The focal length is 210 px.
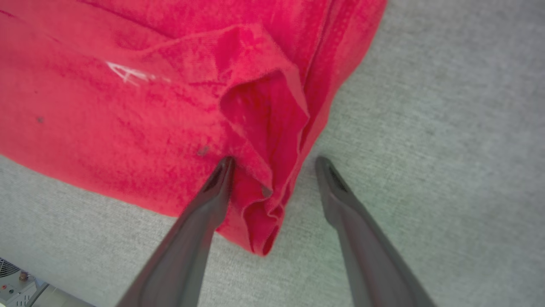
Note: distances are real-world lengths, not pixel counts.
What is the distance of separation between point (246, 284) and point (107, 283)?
4.13 inches

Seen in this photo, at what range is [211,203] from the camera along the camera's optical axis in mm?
77

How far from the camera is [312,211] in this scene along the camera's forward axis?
111 millimetres

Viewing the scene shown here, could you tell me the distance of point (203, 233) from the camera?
0.070 m

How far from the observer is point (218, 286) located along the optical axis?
13.5cm

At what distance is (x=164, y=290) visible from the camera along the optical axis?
0.054 meters

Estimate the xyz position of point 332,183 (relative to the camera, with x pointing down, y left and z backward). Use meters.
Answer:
(0.014, -0.026, -0.086)

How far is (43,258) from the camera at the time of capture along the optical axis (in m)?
0.150

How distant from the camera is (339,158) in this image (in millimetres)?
100

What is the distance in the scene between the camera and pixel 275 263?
123mm

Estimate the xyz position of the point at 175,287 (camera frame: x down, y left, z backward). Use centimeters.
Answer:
(3.8, 2.6, -5.6)

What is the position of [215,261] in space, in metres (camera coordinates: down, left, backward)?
(0.070, 0.035, -0.131)

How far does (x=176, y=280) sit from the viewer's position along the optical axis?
0.057 m
